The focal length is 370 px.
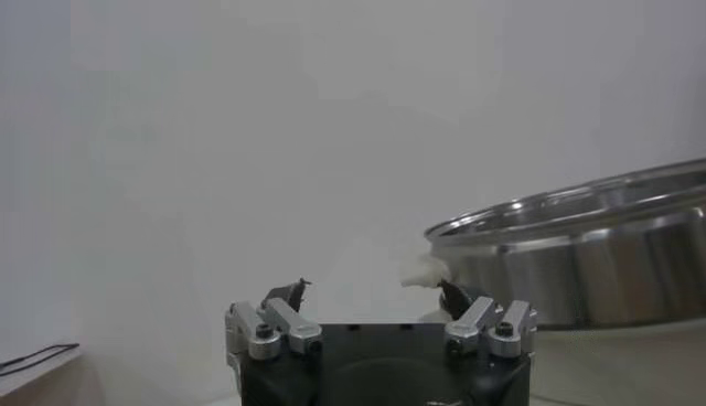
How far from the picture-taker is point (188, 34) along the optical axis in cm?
59.9

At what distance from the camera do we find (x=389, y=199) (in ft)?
2.21

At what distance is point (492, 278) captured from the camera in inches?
10.51

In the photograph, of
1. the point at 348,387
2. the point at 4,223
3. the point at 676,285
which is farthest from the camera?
the point at 4,223

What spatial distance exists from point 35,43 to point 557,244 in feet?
2.47

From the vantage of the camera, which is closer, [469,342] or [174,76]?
[469,342]

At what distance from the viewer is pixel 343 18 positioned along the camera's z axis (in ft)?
2.13

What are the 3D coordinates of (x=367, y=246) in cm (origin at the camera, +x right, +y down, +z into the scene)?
(2.7, 6.8, 66.6)

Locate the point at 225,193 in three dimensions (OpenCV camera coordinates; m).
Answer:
(-0.216, -0.026, 0.616)

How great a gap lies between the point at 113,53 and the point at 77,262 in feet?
1.11

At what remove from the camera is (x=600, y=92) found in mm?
776

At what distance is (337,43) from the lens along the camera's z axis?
2.128 feet

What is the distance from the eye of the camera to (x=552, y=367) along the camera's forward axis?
245 mm

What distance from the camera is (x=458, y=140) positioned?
70.3 centimetres

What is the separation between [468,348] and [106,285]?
629 mm

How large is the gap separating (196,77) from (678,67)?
3.384 feet

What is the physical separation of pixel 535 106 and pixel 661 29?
0.38m

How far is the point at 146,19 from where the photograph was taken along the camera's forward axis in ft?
1.92

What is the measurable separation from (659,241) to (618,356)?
2.95 inches

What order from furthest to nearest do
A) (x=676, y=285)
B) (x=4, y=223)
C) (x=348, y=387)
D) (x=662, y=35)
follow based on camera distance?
1. (x=662, y=35)
2. (x=4, y=223)
3. (x=676, y=285)
4. (x=348, y=387)

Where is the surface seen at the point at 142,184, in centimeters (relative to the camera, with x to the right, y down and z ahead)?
(-34.4, -4.0, 59.3)

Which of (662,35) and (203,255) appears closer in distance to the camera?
(203,255)

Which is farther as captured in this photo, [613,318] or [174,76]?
[174,76]
